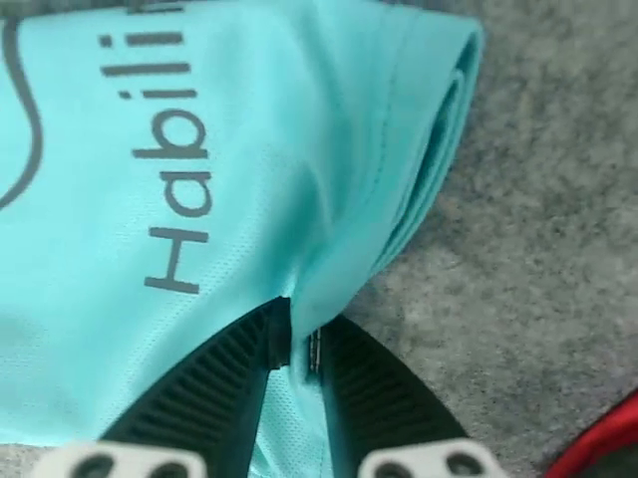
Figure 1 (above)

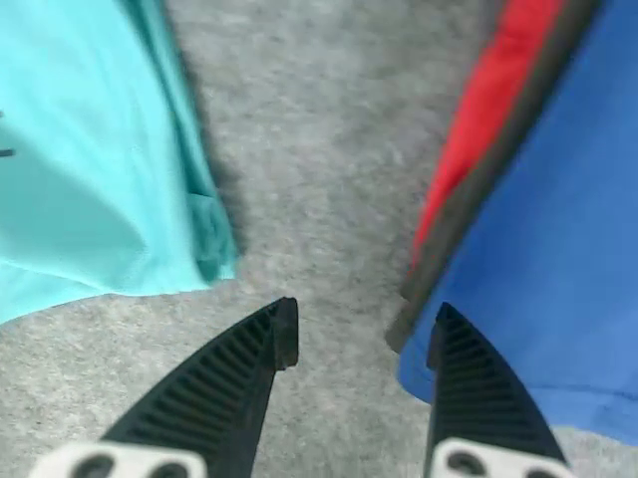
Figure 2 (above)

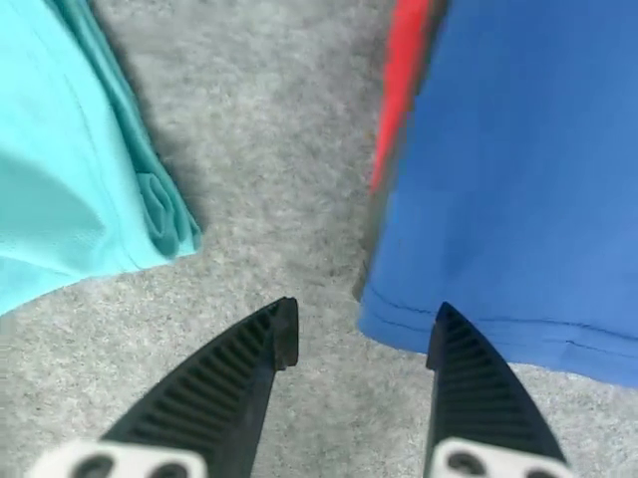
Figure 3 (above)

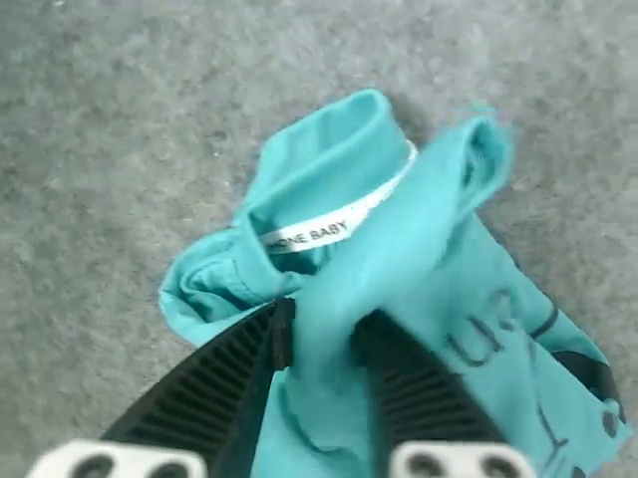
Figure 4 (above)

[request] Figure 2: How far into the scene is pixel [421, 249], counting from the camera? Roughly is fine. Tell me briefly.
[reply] Looks like 17 cm.
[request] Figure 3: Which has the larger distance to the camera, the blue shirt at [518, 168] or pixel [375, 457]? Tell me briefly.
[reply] Farther: pixel [375, 457]
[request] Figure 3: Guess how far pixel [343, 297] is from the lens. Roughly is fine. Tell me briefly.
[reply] Estimated at 21 cm.
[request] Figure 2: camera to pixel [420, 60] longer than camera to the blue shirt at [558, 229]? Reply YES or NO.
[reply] YES.
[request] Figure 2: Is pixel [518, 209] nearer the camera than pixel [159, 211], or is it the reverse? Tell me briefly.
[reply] Pixel [518, 209] is closest.
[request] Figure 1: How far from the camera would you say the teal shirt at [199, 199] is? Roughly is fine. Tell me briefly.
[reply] It's about 12 cm away.
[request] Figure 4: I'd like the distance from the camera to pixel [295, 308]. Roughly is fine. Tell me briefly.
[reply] I'd estimate 13 cm.
